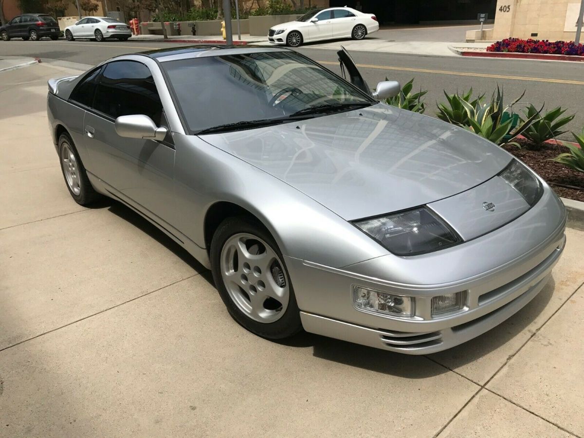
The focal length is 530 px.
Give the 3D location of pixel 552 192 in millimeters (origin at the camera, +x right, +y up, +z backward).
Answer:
(1573, 160, -3219)

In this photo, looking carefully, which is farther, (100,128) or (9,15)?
(9,15)

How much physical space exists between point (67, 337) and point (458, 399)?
223 cm

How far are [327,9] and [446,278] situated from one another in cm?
2324

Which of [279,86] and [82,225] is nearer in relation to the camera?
[279,86]

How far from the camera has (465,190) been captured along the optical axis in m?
2.82

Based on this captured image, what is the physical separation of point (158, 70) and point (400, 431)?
279cm

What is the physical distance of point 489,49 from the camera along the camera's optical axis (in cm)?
1847

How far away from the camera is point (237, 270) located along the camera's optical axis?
123 inches

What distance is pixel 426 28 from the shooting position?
32594mm

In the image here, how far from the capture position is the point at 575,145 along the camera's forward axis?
6.05m

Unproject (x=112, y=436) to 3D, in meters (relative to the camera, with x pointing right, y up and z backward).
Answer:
(-0.82, -1.00, -2.45)

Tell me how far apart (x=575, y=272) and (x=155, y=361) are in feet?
9.27

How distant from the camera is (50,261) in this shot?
163 inches

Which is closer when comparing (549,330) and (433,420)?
(433,420)

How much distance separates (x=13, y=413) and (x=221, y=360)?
3.43ft

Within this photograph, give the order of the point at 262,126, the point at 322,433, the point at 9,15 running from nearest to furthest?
the point at 322,433 → the point at 262,126 → the point at 9,15

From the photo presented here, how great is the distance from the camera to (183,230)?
349 cm

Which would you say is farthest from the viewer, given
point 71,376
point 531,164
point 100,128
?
point 531,164

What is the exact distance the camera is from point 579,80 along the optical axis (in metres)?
11.7

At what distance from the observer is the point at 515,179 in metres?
3.14

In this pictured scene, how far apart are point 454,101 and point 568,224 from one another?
2168 mm

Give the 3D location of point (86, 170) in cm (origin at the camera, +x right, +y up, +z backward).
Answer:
(-187, 44, -486)
